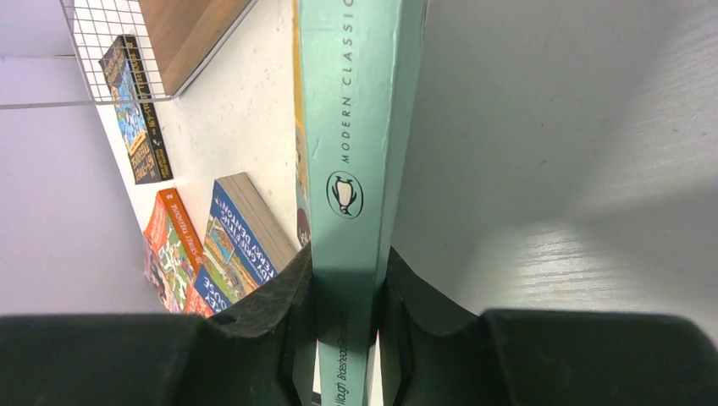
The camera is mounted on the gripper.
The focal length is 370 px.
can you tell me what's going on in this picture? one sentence a dark gripper is holding a mint green penguin modern classics book upright over a pale surface, with other books and a white wire basket off to the left.
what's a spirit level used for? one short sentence it's used to check whether a surface is perfectly horizontal or vertical.
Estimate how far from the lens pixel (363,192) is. 8.3 centimeters
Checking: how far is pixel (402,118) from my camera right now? 7.6 centimeters
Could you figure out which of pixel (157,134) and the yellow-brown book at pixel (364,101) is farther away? pixel (157,134)
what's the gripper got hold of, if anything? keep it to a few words a mint green penguin book
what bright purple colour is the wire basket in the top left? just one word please white
